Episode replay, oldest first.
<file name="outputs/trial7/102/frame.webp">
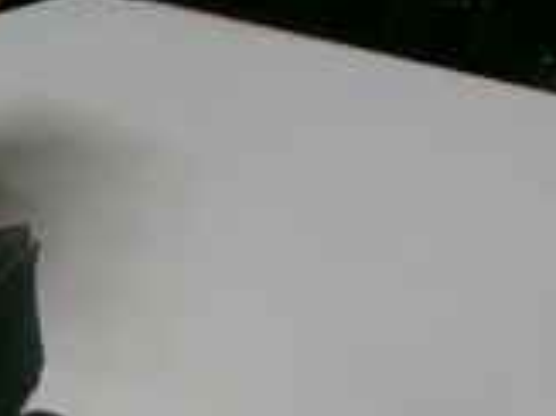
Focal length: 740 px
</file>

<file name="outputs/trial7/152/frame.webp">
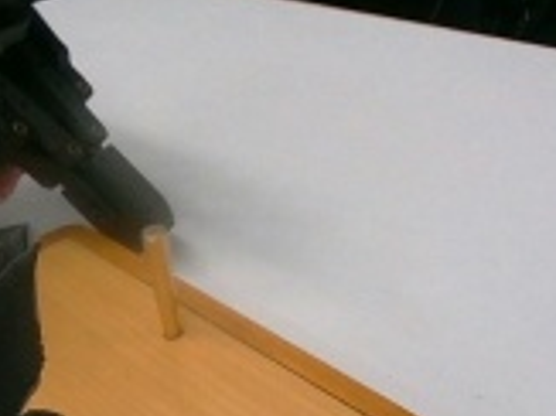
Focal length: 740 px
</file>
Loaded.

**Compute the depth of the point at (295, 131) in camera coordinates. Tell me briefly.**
I'd estimate 40.2 cm.

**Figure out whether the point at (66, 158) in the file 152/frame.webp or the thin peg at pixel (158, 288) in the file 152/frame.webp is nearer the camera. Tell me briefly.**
It's the thin peg at pixel (158, 288) in the file 152/frame.webp.

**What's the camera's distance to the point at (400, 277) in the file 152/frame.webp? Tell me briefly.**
Close to 28.6 cm.

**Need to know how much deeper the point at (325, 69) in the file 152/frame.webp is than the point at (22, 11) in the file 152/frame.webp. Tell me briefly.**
By about 20.0 cm.

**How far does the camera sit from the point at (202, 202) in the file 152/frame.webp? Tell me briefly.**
The point at (202, 202) in the file 152/frame.webp sits about 34.4 cm away.

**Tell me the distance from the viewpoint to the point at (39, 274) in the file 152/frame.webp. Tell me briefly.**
Its depth is about 26.9 cm.

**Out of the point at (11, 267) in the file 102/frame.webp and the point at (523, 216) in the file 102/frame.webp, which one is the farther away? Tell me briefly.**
Probably the point at (523, 216) in the file 102/frame.webp.

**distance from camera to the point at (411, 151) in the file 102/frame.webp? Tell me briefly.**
The depth is 41.3 cm.

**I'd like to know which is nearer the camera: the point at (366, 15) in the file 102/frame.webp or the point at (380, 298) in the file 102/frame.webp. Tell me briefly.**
Looks like the point at (380, 298) in the file 102/frame.webp.

